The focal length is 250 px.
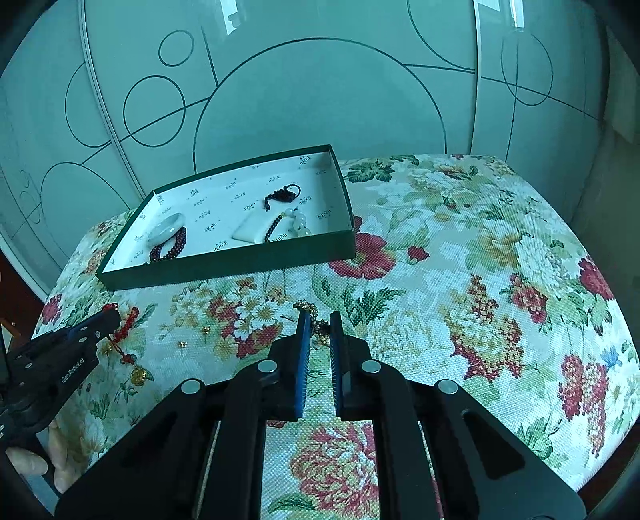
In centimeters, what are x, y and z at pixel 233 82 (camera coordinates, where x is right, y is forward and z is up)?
(-14.3, 31.1, 28.8)

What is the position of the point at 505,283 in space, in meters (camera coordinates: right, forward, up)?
(0.172, 0.181, -0.023)

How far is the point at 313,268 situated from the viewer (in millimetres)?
228

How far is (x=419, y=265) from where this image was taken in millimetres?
212

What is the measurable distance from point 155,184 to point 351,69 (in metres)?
0.448

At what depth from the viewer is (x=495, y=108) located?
1.131ft

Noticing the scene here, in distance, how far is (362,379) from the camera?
75mm

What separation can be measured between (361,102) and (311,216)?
0.779ft

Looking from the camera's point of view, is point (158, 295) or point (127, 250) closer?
point (158, 295)

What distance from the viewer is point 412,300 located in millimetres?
189

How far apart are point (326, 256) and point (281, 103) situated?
0.291m

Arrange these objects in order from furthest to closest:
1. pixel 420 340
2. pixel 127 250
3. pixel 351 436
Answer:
pixel 127 250
pixel 420 340
pixel 351 436

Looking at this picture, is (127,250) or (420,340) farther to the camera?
(127,250)

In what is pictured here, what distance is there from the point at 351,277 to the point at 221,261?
0.120 m

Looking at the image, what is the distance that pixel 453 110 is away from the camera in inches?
13.78

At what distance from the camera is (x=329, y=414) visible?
137 millimetres

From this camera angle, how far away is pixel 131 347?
18.5cm
